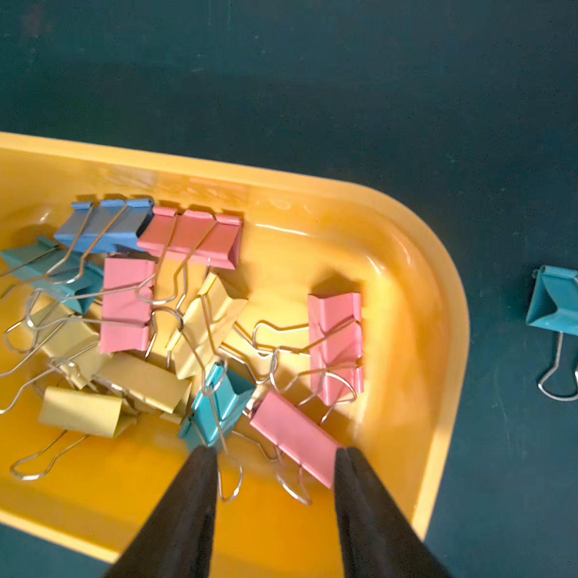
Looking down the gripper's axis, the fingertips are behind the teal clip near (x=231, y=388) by 7 cm.
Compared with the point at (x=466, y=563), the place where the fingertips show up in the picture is higher.
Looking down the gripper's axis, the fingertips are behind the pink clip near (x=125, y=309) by 10 cm.
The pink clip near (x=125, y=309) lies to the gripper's left.
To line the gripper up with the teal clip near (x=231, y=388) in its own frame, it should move 2 cm to the left and 4 cm down.
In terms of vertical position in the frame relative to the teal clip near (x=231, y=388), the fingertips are further down.
